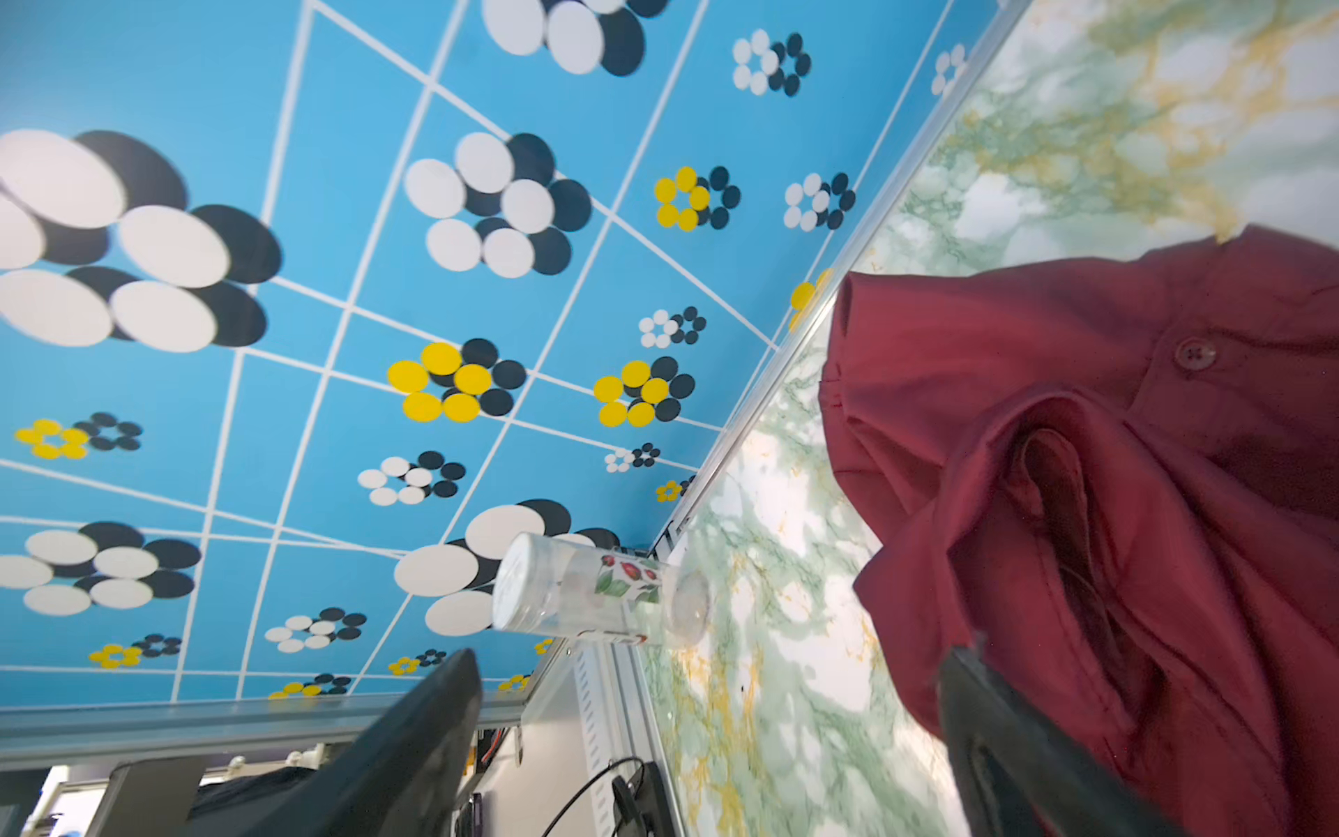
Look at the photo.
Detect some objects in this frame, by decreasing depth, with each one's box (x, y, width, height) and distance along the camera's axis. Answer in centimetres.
1. clear plastic jar: [493, 533, 217, 112]; 32.7 cm
2. dark red shirt: [820, 227, 519, 610]; 15.2 cm

